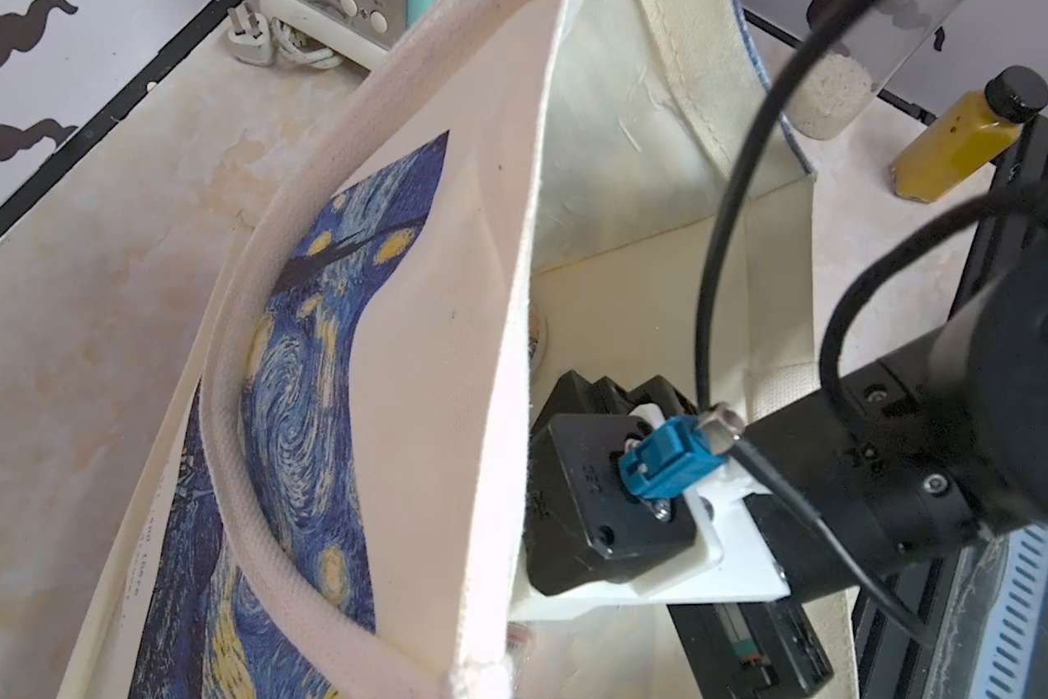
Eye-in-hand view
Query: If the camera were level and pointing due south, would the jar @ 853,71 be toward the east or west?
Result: West.
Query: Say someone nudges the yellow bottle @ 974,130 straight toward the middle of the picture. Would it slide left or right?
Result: Left.
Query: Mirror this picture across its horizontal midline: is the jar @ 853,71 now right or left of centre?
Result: Right.
